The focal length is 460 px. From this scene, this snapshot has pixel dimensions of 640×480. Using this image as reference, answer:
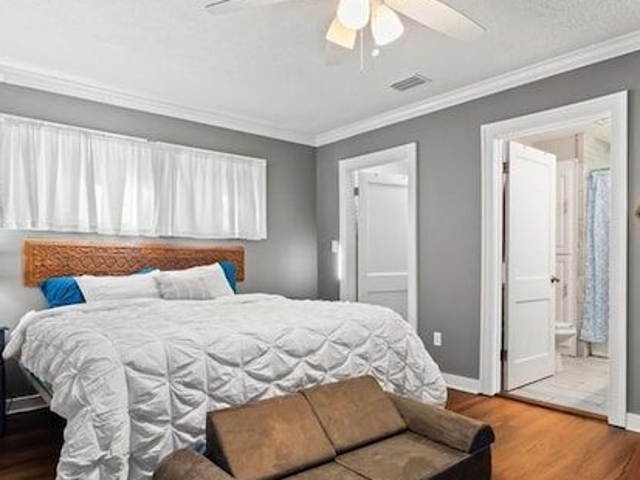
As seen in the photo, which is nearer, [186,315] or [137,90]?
[186,315]

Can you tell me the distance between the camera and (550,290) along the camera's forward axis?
4.43 m

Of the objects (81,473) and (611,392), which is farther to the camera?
(611,392)

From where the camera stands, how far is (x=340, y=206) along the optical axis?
5.28 m

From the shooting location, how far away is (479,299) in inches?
155

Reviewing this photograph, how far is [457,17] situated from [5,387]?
3.71 metres

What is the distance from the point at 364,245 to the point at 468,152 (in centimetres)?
162

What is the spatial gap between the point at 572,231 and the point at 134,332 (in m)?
5.09

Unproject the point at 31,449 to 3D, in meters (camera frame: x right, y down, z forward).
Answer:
(-1.77, 1.29, 2.89)

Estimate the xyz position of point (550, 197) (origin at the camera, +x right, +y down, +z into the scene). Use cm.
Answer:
(224, -41, 443)

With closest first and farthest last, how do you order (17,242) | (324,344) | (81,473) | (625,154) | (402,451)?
1. (81,473)
2. (402,451)
3. (324,344)
4. (625,154)
5. (17,242)

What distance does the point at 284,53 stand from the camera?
132 inches

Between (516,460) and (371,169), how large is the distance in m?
3.43

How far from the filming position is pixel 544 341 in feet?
14.3

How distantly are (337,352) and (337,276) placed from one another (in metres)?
2.68

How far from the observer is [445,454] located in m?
2.16

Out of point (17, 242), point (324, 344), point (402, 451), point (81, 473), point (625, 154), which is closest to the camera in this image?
point (81, 473)

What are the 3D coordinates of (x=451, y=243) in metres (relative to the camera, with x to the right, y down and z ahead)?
(1.20, 0.04, 4.18)

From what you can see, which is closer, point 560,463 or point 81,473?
point 81,473

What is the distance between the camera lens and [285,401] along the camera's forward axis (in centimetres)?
224

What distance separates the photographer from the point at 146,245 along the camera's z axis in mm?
4240

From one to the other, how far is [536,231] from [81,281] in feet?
12.8

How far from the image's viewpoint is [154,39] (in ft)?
10.3
